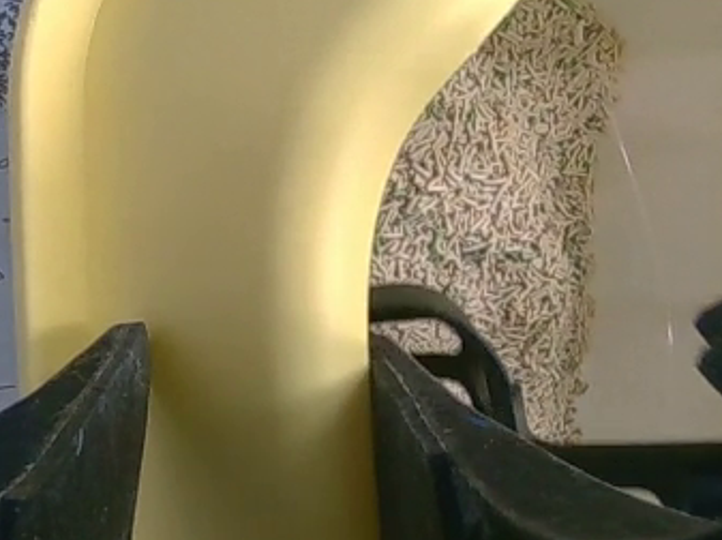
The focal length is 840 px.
Give the depth of the yellow wall at (236, 50) relative to the camera. I need it in m. Number only.
Answer: 0.130
does the spot at pixel (266, 35) sit further than 0.09 m away from the lens
(Y/N)
Answer: Y
Which of these is closer to the viewer: the spot at pixel (626, 414) or the spot at pixel (22, 328)?
Answer: spot at pixel (22, 328)
